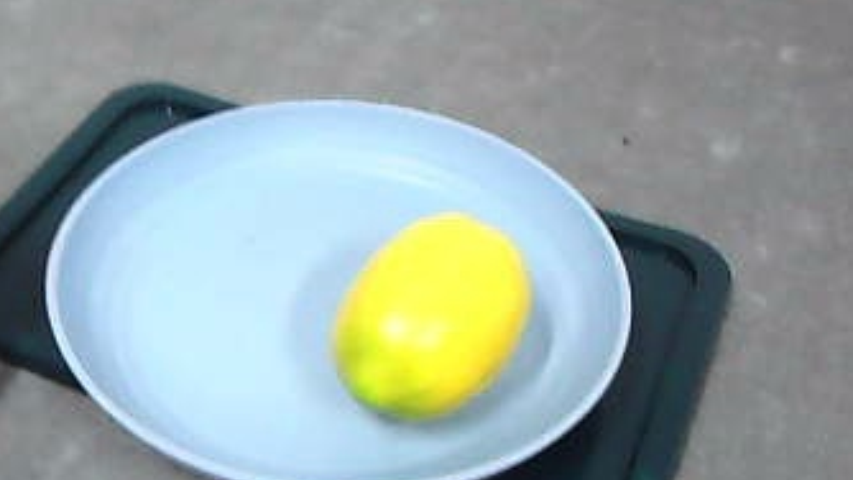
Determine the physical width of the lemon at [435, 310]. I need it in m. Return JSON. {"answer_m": 0.052}
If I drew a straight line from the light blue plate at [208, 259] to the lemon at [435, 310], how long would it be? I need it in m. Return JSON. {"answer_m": 0.114}
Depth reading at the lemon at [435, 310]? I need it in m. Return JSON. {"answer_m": 0.349}
